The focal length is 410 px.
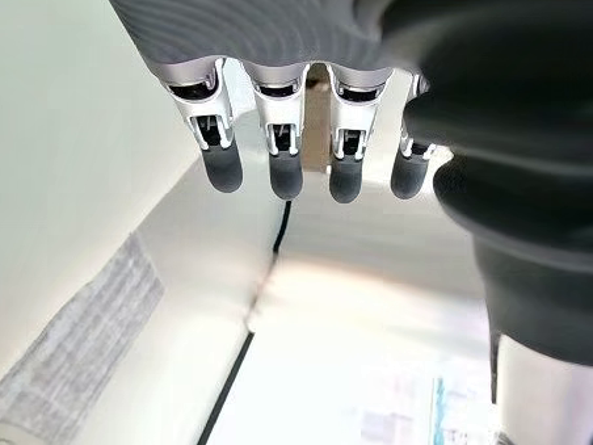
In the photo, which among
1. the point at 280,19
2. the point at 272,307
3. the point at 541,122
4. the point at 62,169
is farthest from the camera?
the point at 272,307

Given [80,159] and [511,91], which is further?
[80,159]

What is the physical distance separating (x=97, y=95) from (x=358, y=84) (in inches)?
13.73

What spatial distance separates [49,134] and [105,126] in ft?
0.20

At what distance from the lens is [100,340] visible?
112.2 centimetres

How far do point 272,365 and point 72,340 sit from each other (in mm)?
1392

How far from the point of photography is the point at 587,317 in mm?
54

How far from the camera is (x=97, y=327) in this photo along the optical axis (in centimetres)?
110.2

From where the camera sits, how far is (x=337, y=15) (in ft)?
0.23

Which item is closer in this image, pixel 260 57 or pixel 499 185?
pixel 499 185

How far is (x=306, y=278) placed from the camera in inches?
98.00

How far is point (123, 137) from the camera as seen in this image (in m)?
0.45

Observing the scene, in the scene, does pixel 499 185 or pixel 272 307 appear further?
pixel 272 307

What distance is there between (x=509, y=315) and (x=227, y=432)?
2214mm

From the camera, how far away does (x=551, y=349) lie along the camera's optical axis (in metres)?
0.06

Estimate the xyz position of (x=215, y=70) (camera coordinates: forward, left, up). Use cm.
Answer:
(11.5, 2.1, 3.9)

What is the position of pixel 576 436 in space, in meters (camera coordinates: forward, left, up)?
(0.062, -0.046, -0.035)

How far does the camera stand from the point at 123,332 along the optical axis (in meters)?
1.22

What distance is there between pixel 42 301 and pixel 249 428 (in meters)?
1.85

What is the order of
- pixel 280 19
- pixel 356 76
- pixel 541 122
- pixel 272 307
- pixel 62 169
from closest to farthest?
pixel 541 122, pixel 280 19, pixel 356 76, pixel 62 169, pixel 272 307

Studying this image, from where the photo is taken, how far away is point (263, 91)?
0.447 feet

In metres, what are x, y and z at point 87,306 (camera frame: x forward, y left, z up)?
(1.051, 0.538, -0.218)

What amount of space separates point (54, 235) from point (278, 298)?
202.0cm
